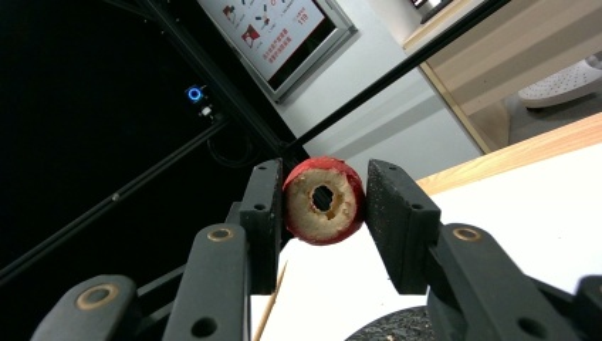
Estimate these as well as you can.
What's the camera's distance to the surface at (290, 148)?
Around 66.8 inches.

What's the camera's distance to the surface at (112, 324)?
Around 2.0 inches.

What's the camera's distance to the surface at (30, 137)?
Around 43.8 inches.

